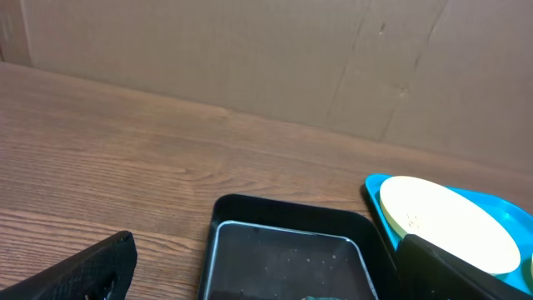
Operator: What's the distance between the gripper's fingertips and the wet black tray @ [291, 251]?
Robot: 22.4 cm
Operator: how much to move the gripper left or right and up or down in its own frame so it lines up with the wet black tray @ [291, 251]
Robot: right: 2.8 cm, down: 16.2 cm
